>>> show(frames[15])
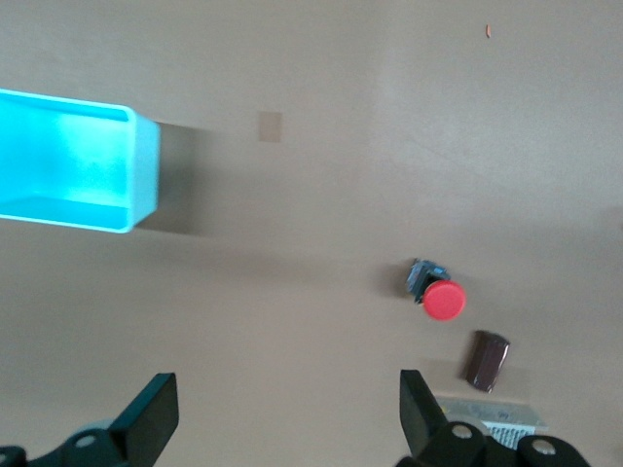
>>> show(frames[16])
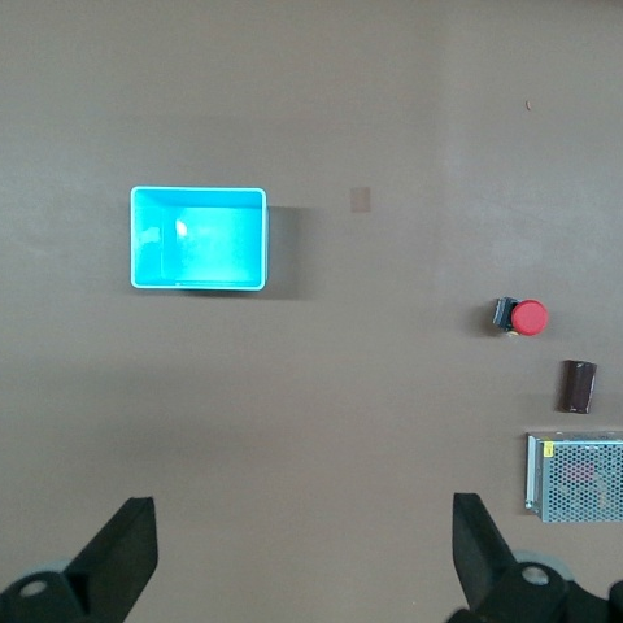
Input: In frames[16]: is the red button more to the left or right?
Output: Right
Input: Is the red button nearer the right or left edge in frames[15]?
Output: Right
